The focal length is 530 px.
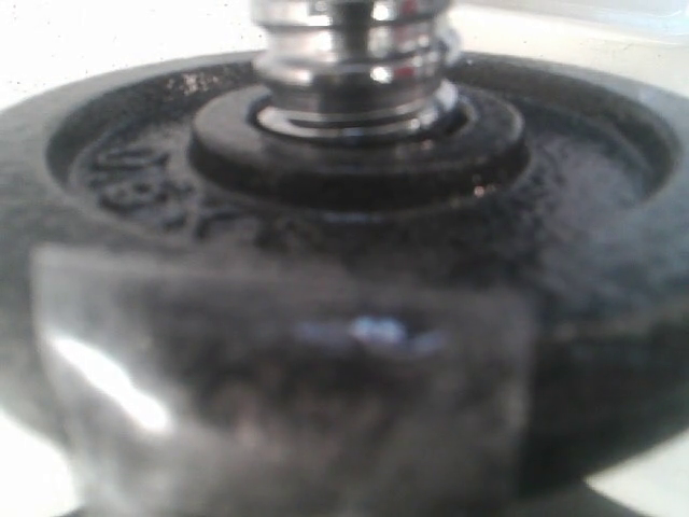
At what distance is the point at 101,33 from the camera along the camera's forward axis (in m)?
0.278

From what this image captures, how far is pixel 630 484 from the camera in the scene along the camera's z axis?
20.7 centimetres

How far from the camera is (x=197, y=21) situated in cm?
27.2

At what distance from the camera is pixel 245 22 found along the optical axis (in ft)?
0.881

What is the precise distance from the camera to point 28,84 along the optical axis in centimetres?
27.5

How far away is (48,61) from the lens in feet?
0.910

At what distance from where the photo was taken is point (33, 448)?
0.231m

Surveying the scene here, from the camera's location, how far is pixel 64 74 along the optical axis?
10.81 inches

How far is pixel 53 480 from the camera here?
227mm
